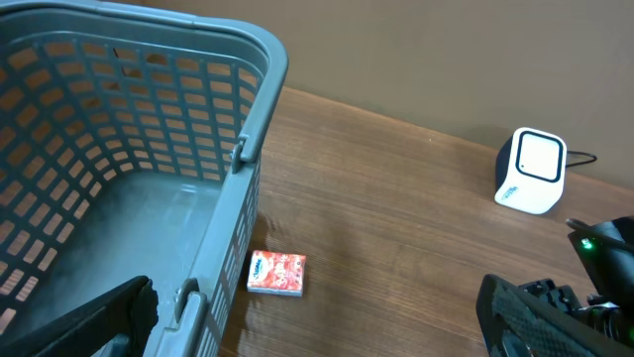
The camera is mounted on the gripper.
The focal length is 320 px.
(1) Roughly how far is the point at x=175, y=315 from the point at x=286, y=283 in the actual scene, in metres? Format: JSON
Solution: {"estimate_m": 0.277}
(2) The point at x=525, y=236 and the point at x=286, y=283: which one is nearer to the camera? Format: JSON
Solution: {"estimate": "point at x=286, y=283"}
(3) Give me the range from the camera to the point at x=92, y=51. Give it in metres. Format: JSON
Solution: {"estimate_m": 0.355}
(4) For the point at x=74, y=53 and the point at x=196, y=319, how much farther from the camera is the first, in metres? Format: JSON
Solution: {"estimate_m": 0.193}
